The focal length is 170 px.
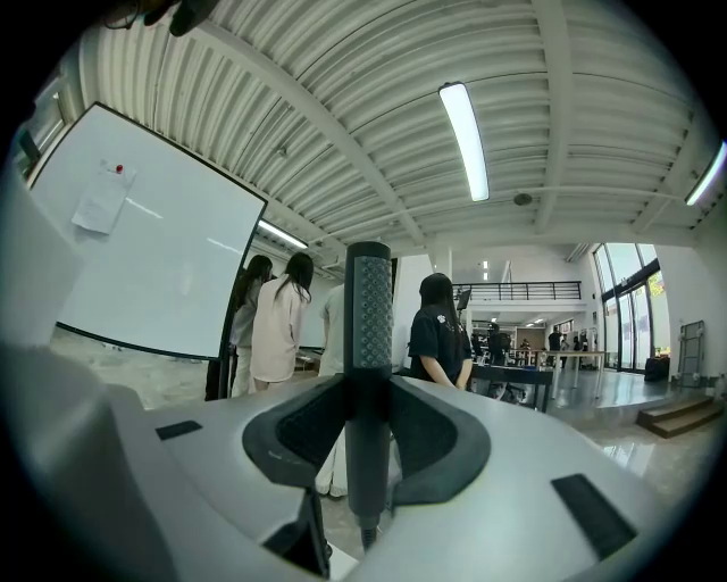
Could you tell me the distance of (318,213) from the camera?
264.2 centimetres

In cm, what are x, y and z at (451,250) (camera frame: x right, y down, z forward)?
(138.5, -71.8, 261.7)

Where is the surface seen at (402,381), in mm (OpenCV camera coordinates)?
(21, 53, 96)

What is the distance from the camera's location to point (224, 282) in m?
0.673

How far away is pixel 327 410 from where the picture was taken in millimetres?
83

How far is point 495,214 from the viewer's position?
1925 millimetres

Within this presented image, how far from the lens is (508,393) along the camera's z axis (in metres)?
1.851

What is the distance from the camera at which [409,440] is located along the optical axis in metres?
0.075

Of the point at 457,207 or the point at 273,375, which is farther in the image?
the point at 457,207

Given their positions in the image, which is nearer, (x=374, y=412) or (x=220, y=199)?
(x=374, y=412)

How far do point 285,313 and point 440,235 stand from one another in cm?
262.2

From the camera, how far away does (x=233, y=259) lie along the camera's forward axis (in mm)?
705

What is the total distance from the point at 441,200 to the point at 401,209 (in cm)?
54.2

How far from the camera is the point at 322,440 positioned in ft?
0.245

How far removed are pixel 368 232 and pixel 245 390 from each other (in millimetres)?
2891

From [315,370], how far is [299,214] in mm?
3243

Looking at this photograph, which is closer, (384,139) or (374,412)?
(374,412)

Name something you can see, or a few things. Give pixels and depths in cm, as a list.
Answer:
- ribbed handle (369, 306): 9.7 cm
